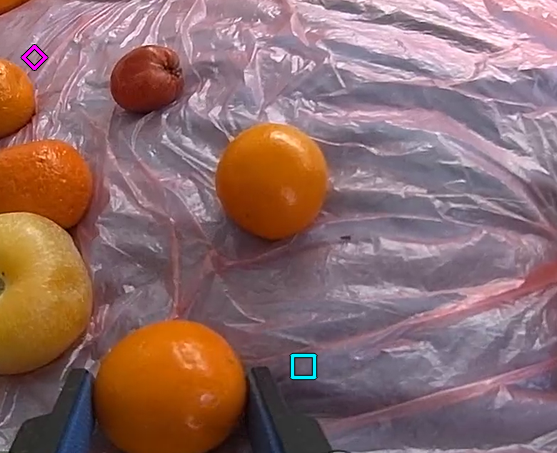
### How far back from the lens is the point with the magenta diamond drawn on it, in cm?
Around 23.5 cm.

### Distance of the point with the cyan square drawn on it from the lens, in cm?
Approximately 11.8 cm.

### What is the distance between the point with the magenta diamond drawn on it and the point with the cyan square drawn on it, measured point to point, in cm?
That's roughly 24.8 cm.

